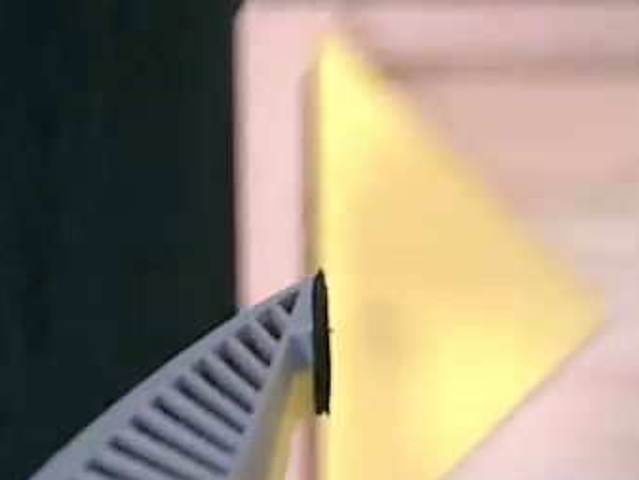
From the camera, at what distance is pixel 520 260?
14.5cm

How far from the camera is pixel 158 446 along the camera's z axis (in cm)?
9.5

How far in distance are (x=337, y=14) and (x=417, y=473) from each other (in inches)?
3.17

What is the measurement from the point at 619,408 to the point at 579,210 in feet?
0.13

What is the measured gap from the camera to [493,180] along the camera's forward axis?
146 millimetres

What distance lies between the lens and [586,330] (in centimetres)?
15.1

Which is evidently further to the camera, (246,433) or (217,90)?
(217,90)

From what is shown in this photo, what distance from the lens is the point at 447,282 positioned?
0.14 m

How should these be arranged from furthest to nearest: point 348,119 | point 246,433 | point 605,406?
point 605,406 > point 348,119 > point 246,433

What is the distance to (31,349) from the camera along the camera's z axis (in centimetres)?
15.6

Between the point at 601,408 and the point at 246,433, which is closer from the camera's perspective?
the point at 246,433

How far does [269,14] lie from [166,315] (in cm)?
5.5

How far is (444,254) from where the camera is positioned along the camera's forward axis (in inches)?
5.65

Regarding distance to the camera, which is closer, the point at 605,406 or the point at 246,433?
the point at 246,433

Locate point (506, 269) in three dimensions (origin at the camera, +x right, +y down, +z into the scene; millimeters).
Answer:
(32, 5, 145)

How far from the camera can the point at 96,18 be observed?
0.458 ft

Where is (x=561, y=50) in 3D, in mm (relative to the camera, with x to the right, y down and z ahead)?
(39, -31, 137)

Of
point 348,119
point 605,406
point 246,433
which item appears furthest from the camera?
point 605,406

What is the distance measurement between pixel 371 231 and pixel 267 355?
0.122 ft

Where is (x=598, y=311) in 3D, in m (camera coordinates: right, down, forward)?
(0.049, 0.013, 0.152)

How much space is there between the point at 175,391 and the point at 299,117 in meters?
0.06

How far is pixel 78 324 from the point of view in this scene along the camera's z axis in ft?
0.51
